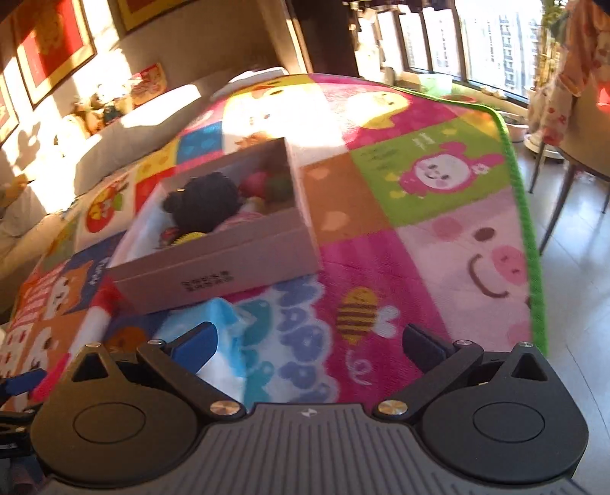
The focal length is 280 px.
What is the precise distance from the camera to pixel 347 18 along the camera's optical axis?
3.222 ft

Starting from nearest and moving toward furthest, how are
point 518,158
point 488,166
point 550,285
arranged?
point 488,166
point 550,285
point 518,158

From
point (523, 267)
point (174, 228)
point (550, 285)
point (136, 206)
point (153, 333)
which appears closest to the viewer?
point (523, 267)

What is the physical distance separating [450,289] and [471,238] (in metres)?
0.062

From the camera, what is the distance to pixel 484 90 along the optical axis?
5.844 feet

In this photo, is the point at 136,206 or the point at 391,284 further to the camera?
the point at 136,206

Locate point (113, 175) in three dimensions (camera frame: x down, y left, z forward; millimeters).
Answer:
(-429, 1032, 1204)

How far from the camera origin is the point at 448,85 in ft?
6.871

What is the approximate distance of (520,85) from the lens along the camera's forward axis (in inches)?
60.75

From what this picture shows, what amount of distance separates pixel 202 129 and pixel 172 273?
1.290 ft

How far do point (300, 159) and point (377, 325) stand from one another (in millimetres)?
309

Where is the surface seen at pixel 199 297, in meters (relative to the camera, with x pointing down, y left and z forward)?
(0.039, 0.103, 0.253)

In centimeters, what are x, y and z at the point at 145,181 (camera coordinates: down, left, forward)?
(-14.4, 31.2, 46.7)

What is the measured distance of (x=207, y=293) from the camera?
251mm

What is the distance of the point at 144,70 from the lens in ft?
3.867

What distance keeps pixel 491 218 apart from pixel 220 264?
0.252 metres

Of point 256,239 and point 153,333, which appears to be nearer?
point 256,239

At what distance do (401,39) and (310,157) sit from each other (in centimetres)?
376.4

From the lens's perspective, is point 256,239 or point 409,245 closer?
point 256,239

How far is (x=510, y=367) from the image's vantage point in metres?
0.063

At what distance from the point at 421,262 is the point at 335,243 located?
3.34 inches

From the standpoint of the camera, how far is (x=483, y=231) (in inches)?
8.84

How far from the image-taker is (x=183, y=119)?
1230 millimetres
